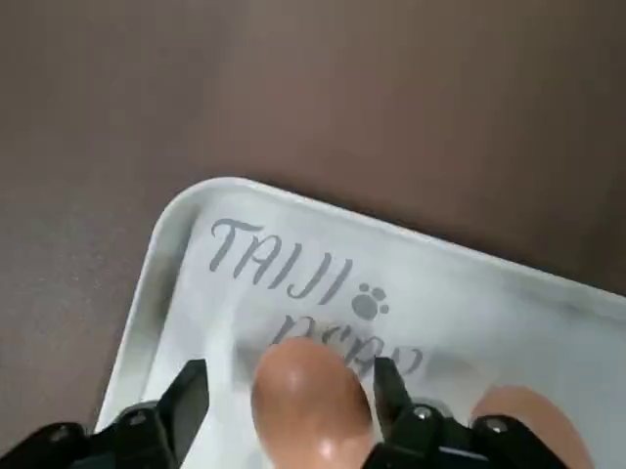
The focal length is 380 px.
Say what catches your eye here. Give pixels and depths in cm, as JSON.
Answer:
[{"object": "egg", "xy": [310, 398], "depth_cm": 13.0}]

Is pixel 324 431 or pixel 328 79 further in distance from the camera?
pixel 328 79

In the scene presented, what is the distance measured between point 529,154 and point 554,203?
24mm

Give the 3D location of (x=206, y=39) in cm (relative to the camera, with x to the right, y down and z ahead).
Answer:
(-4.9, -9.0, 17.1)

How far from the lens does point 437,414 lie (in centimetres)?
10.0

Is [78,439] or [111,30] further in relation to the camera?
[111,30]

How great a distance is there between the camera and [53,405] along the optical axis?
0.572 ft

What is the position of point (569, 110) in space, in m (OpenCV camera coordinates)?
(0.112, -0.055, 0.165)

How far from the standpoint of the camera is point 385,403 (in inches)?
4.70

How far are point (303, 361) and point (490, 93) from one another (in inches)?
5.47

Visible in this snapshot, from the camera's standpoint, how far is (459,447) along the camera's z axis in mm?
95

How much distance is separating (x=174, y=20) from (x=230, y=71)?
1.40 inches

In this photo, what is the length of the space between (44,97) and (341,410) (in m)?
0.189

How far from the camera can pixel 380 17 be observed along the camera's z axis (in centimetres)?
16.8

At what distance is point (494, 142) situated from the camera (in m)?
0.166

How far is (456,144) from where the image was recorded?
16.7cm

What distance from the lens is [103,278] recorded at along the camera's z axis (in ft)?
0.569

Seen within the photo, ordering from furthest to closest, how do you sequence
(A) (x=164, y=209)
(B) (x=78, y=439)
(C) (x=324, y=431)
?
(A) (x=164, y=209) > (C) (x=324, y=431) > (B) (x=78, y=439)
